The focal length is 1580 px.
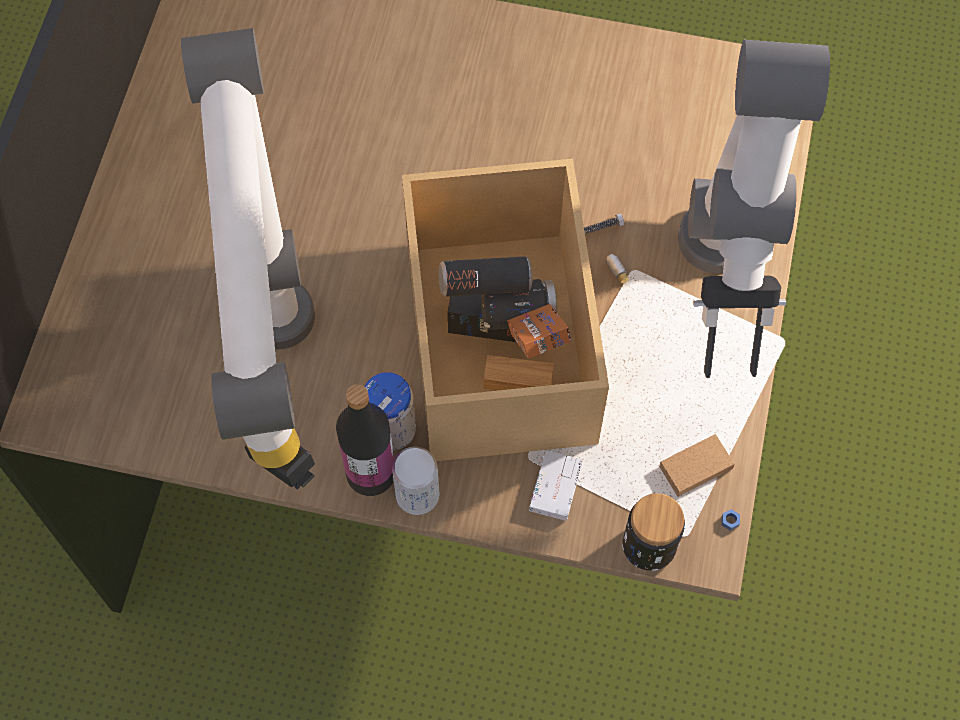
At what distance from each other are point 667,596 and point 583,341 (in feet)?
3.551

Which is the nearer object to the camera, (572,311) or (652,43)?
(572,311)

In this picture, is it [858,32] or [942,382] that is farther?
[858,32]

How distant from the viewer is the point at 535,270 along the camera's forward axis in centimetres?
255.5

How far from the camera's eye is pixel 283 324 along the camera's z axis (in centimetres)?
247.5

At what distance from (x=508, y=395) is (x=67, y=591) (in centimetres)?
147.8

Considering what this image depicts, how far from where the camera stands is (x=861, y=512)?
338.4 centimetres

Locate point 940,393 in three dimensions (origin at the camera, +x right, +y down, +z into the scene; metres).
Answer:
(1.022, 0.074, 3.500)

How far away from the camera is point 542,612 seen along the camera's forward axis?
10.799 feet

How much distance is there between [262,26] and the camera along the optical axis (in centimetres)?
276.1

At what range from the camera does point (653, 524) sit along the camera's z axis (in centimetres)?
224.4

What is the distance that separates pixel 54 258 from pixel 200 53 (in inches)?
25.19

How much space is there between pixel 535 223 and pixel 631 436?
38.0 centimetres

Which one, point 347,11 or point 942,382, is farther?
point 942,382

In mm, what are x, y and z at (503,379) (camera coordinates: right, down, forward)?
(36, 30, 2435)

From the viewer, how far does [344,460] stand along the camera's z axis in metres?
2.307

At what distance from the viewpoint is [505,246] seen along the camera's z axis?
2.573 meters
